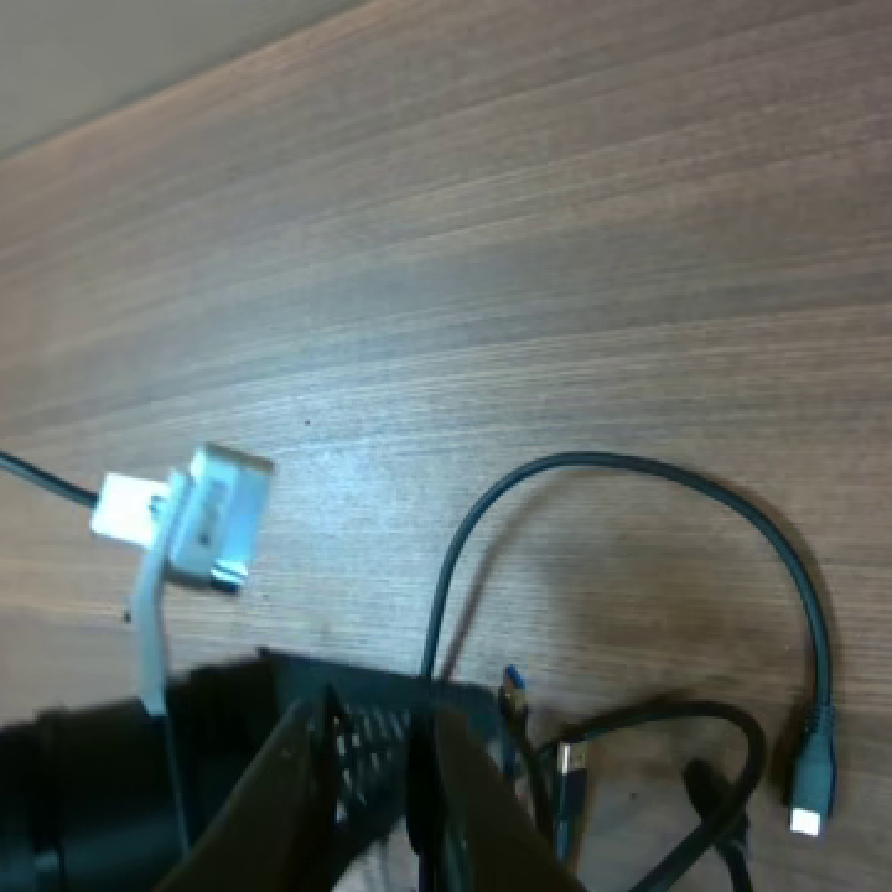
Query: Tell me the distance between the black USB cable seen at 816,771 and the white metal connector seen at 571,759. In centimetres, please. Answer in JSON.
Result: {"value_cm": 9.2}
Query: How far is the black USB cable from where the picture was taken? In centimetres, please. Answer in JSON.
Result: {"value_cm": 27.9}
